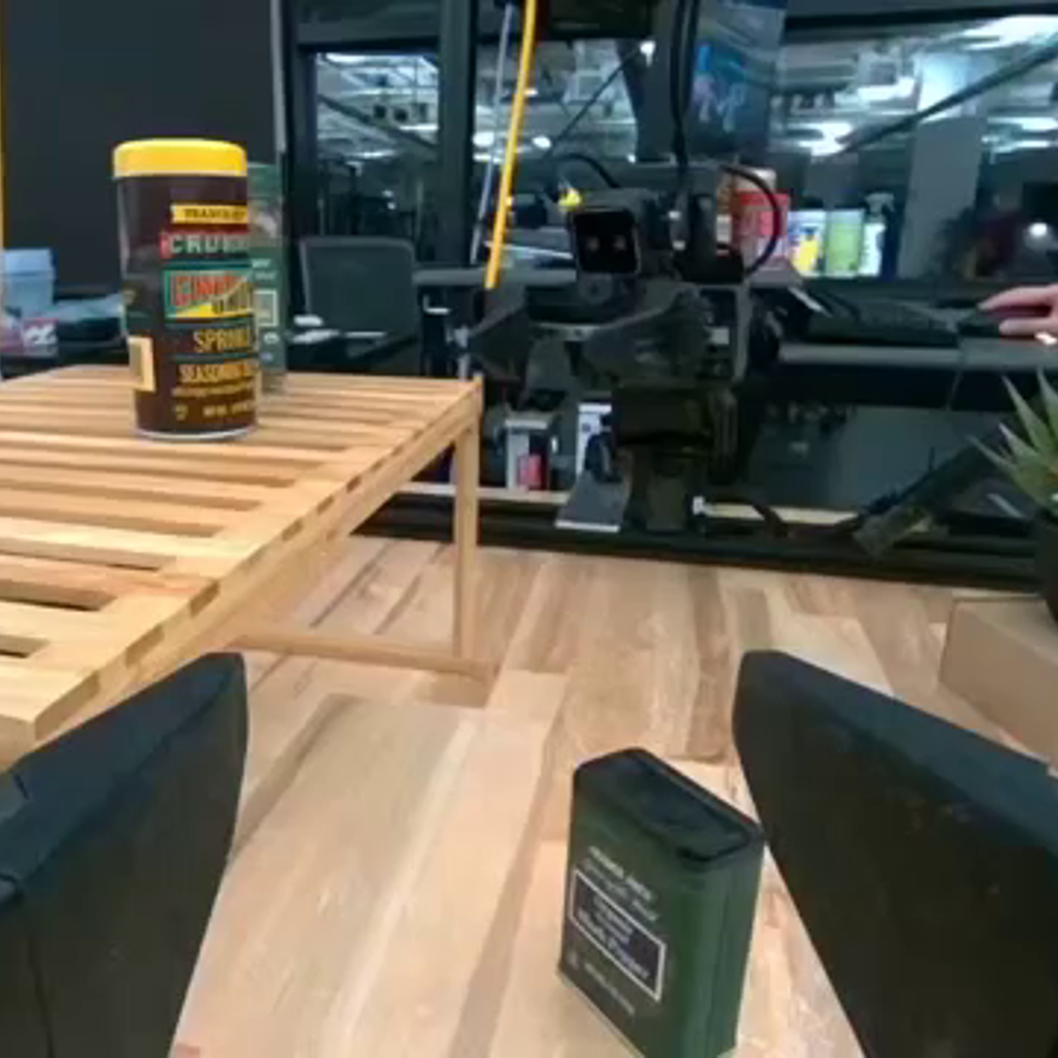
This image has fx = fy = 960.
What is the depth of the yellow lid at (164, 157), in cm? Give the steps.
Real size ≈ 4.6 cm
Edge pixels: (115, 159), (244, 156)
Apparent size = √((244 − 115)² + (159 − 156)²) = 129 px
Distance from the camera = focal length × real size / apparent size = 960 × 4.6 / 129 = 34.2 cm
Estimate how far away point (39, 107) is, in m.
3.619
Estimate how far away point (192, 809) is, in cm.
8.2
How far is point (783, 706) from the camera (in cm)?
9.6
